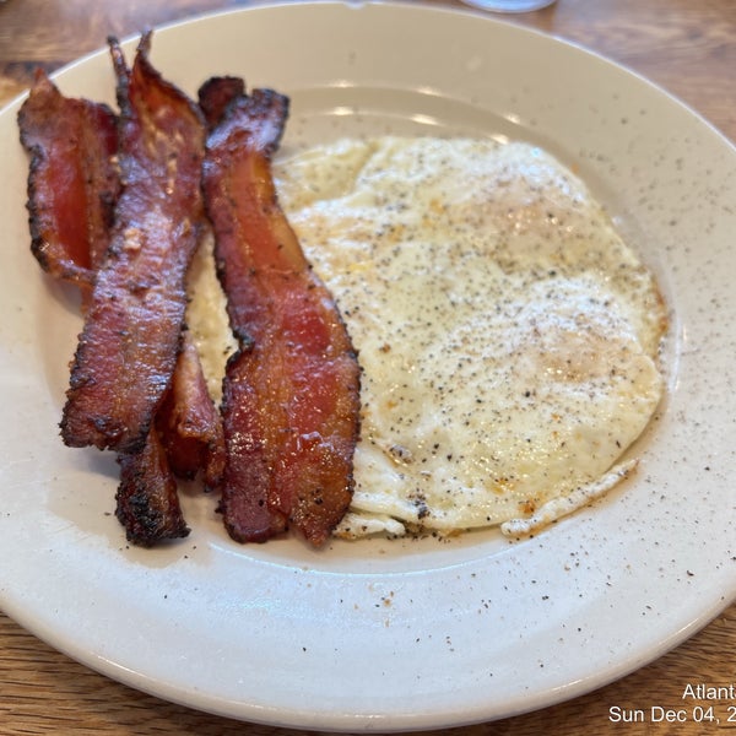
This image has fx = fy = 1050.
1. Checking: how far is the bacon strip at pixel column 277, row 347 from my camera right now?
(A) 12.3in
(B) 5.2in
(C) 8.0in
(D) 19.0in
A
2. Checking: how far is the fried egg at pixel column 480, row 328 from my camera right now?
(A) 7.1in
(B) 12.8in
B
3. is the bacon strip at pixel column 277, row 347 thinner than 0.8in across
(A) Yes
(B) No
B
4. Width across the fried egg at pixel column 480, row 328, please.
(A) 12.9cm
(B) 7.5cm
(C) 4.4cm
A
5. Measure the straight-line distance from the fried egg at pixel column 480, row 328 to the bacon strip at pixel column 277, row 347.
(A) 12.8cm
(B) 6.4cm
B
